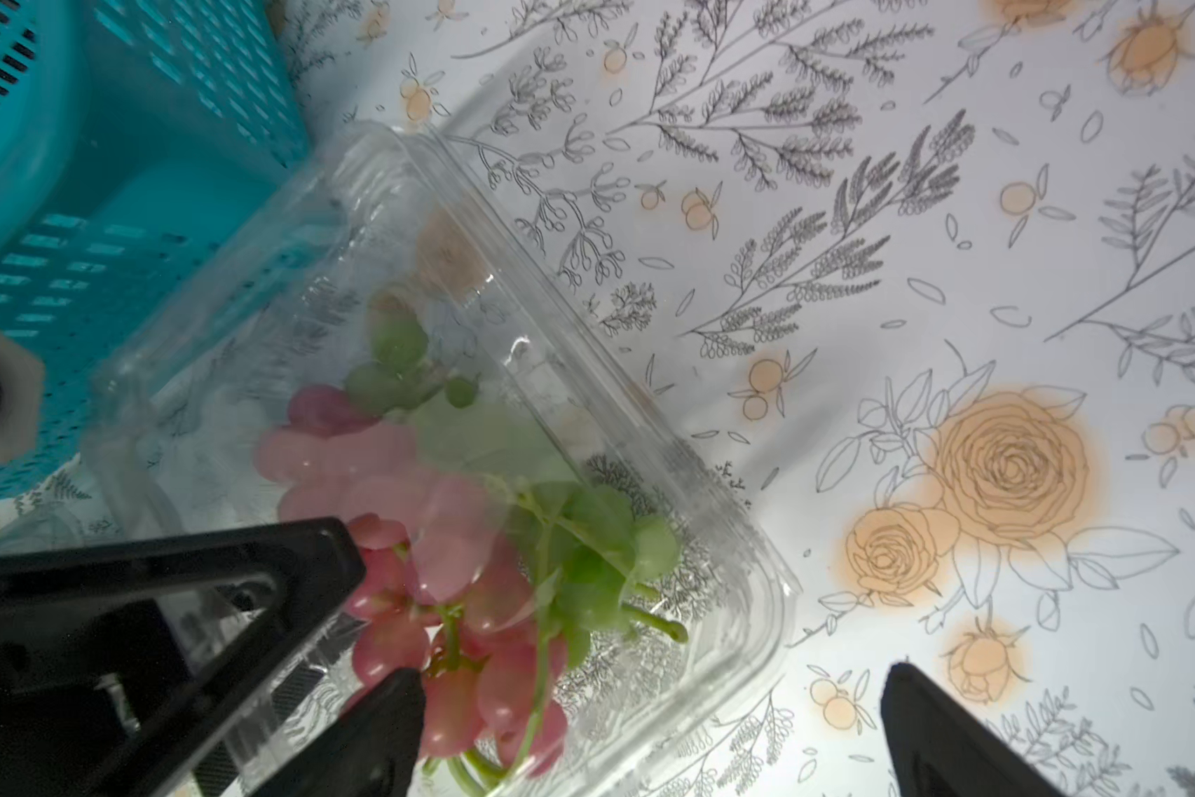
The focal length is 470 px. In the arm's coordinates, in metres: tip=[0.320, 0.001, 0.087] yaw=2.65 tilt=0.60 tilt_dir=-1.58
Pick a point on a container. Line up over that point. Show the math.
Container: pixel (385, 208)
Going straight down, the gripper lands at: (713, 590)
Offset right in the picture ≈ -0.149 m
Offset up in the picture ≈ 0.148 m
Picture right, in the arm's axes = (cos(yaw), sin(yaw)) = (cos(2.65), sin(2.65)) = (-0.882, 0.472)
Picture up, in the arm's axes = (-sin(yaw), cos(yaw)) = (-0.472, -0.882)
Move = offset right · picture right + offset up · picture up = -0.149 · (-0.882, 0.472) + 0.148 · (-0.472, -0.882) = (0.062, -0.201) m
New position = tip + move = (0.320, 0.001) + (0.062, -0.201) = (0.382, -0.200) m
Distance to move = √(0.062² + (-0.201)²) = 0.210 m
Lined up before moving (within 0.02 m)? 0.210 ≥ 0.02, so no
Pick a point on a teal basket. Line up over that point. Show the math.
Teal basket: pixel (138, 130)
Going straight down, the gripper lands at: (713, 590)
Offset right in the picture ≈ -0.154 m
Offset up in the picture ≈ 0.132 m
Picture right, in the arm's axes = (cos(yaw), sin(yaw)) = (cos(2.65), sin(2.65)) = (-0.882, 0.472)
Picture up, in the arm's axes = (-sin(yaw), cos(yaw)) = (-0.472, -0.882)
Move = offset right · picture right + offset up · picture up = -0.154 · (-0.882, 0.472) + 0.132 · (-0.472, -0.882) = (0.074, -0.189) m
New position = tip + move = (0.320, 0.001) + (0.074, -0.189) = (0.394, -0.188) m
Distance to move = √(0.074² + (-0.189)²) = 0.203 m
Lined up before moving (within 0.02 m)? 0.203 ≥ 0.02, so no
